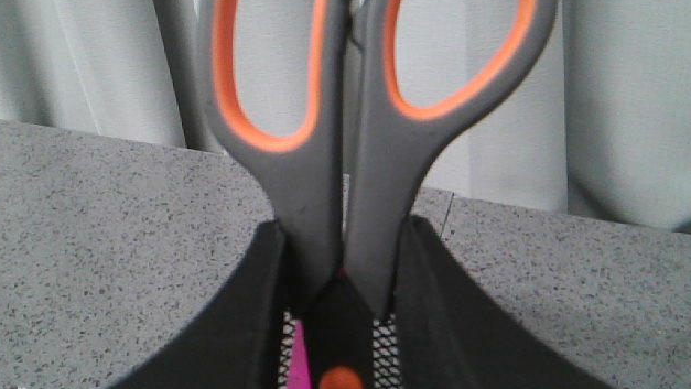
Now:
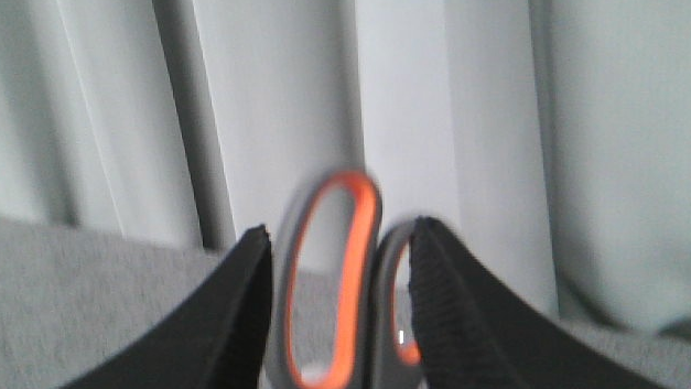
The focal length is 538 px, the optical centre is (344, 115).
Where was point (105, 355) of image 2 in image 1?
[74, 243]
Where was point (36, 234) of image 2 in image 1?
[5, 130]
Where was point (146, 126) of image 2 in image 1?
[117, 5]
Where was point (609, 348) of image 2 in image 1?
[624, 240]
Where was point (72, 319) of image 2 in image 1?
[39, 209]
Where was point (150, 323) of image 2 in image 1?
[125, 213]
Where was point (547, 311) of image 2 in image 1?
[554, 207]
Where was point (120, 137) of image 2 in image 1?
[89, 18]
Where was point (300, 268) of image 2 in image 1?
hidden
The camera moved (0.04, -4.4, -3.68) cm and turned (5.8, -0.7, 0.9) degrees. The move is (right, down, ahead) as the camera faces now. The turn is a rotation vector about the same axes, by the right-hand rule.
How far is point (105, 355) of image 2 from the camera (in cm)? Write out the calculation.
Match in image 1: (74, 243)
Lens distortion: small
Corrected for the turn = (74, 243) rotated by (-5.8, 0.7, -0.9) degrees = (77, 306)
Disparity in y = 306 - 355 = -49 px
Pixels from centre = 306 - 115 = 191 px
Depth = (focal length * move down - pixels from centre * move ahead) / disparity = (538 * (-4.4) - 191 * (-3.68)) / (-49) = (-2367.2 - (-702.88)) / (-49) = -1664.32 / (-49) = 34.0 cm
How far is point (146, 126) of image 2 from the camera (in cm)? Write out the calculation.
Match in image 1: (117, 5)
Lens distortion: small
Corrected for the turn = (117, 5) rotated by (-5.8, 0.7, -0.9) degrees = (127, 65)
Disparity in y = 65 - 126 = -61 px
Pixels from centre = 65 - 115 = -50 px
Depth = (focal length * move down - pixels from centre * move ahead) / disparity = (538 * (-4.4) - (-50) * (-3.68)) / (-61) = (-2367.2 - 184) / (-61) = -2551.2 / (-61) = 41.8 cm
